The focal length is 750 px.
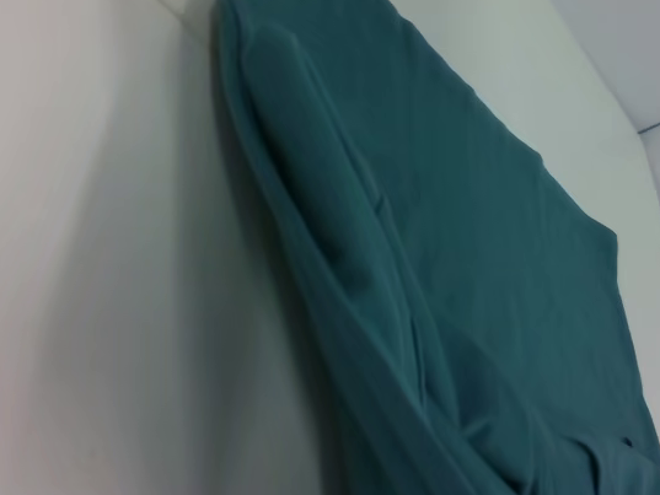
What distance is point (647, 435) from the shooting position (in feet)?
1.93

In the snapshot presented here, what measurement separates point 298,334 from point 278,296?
1.7cm

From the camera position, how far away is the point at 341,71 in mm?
401

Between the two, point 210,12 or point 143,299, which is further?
point 210,12

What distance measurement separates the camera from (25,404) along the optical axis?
0.20 meters

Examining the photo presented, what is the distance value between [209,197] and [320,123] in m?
0.05

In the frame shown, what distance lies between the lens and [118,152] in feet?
0.83

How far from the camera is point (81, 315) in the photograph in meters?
0.22

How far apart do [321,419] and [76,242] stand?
117mm

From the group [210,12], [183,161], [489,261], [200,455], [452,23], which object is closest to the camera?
[200,455]

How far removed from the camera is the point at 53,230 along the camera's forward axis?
22.2cm

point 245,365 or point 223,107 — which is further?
point 223,107

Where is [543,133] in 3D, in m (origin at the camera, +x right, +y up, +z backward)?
(0.198, 0.106, -0.695)

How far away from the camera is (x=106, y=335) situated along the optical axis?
0.22 meters

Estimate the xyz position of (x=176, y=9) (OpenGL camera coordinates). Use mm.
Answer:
(-63, 98, -309)

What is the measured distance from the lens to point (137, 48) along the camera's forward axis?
280 millimetres

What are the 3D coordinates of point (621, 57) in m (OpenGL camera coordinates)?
(0.382, 0.250, -0.985)

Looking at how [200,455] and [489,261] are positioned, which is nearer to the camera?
[200,455]

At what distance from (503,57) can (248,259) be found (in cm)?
46.3

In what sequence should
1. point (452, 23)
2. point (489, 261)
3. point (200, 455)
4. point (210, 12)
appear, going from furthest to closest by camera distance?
point (452, 23)
point (489, 261)
point (210, 12)
point (200, 455)

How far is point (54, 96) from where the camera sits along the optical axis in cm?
24.0

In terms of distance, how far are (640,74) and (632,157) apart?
0.380 feet

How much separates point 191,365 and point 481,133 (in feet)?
1.19
